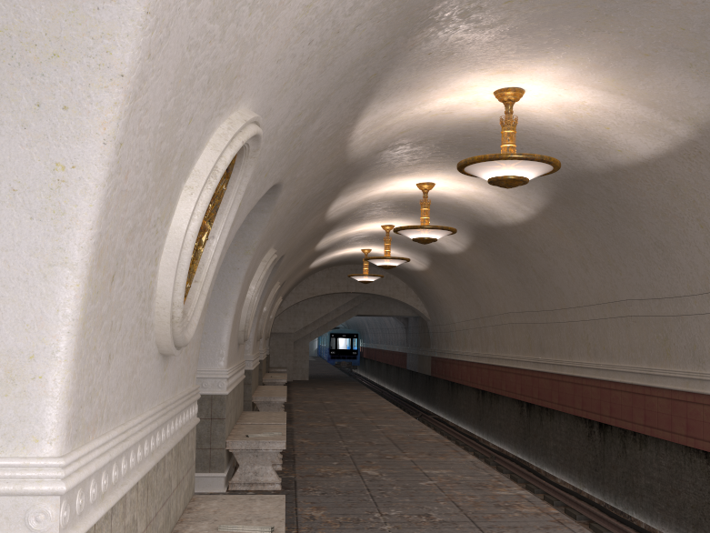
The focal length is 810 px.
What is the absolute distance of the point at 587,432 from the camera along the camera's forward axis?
1344 cm

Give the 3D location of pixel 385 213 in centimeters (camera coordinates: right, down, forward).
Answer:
(59, -103, 1569)

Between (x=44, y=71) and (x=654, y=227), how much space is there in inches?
346

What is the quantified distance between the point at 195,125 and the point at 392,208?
481 inches

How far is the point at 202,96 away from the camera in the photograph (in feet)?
9.70

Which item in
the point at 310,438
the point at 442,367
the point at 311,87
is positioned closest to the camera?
the point at 311,87

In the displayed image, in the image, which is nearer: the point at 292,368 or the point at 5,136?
the point at 5,136

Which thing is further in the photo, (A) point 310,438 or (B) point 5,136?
(A) point 310,438

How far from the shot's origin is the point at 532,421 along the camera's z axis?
16513 mm

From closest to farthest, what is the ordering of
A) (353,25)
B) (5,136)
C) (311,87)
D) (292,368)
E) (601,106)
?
(5,136)
(353,25)
(311,87)
(601,106)
(292,368)

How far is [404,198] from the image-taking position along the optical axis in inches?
555

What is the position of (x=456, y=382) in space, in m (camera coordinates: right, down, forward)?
(3.00, 3.41, 23.55)

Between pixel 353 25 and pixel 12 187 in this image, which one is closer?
pixel 12 187

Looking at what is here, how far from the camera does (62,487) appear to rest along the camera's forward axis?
216 cm

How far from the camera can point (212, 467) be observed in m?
8.05

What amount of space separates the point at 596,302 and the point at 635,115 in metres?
5.20

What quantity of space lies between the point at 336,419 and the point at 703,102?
9.96 metres

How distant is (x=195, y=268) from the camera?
14.1 feet

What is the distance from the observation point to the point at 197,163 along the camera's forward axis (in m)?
3.37

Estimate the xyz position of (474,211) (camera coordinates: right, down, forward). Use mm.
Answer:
(2093, -964, 14150)

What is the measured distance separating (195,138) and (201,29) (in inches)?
26.6

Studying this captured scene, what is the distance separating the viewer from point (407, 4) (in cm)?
487

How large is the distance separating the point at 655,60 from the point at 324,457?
6314mm
